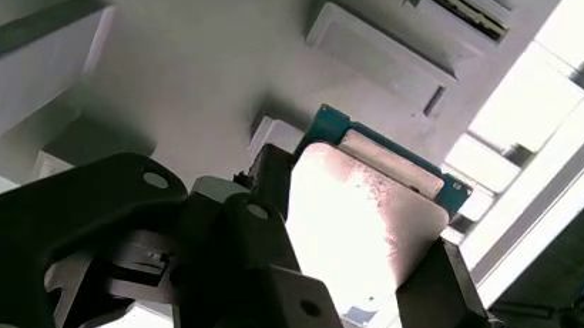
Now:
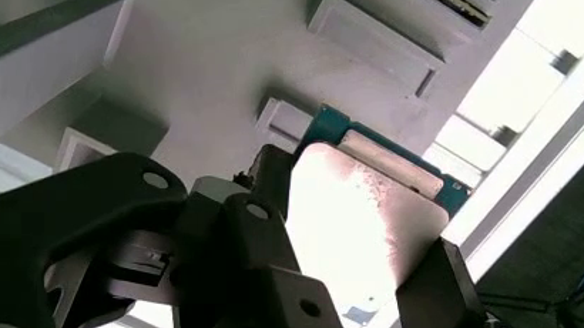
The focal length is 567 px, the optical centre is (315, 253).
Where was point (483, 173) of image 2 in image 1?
[496, 195]
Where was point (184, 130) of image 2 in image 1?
[171, 149]
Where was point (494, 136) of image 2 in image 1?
[508, 155]
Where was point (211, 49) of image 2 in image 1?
[200, 62]
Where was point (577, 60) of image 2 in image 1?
out of view
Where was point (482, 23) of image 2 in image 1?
[498, 36]
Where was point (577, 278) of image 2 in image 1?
[581, 284]
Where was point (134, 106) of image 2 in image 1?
[117, 124]
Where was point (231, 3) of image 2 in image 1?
[221, 13]
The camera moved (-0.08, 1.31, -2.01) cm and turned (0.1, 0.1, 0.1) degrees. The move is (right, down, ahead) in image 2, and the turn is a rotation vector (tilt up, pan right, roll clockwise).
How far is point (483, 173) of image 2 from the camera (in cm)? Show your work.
Match in image 1: (496, 195)
Lens distortion: small
With the camera's turn undone = (496, 195) rotated by (-0.1, -0.1, -0.1) degrees = (495, 196)
Shift in y = 196 - 173 = 23 px
Pixels from centre = 196 - 253 = -57 px
Depth = (focal length × move down - pixels from centre × move ahead) / shift = (567 × 1.31 - (-57) × (-2.01)) / 23 = (742.77 - 114.57) / 23 = 628.2 / 23 = 27.3 cm
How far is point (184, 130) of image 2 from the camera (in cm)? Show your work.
Match in image 1: (171, 149)
Lens distortion: small
With the camera's turn undone = (171, 149) rotated by (-0.1, -0.1, -0.1) degrees = (170, 150)
Shift in y = 150 - 130 = 20 px
Pixels from centre = 150 - 253 = -103 px
Depth = (focal length × move down - pixels from centre × move ahead) / shift = (567 × 1.31 - (-103) × (-2.01)) / 20 = (742.77 - 207.03) / 20 = 535.74 / 20 = 26.8 cm
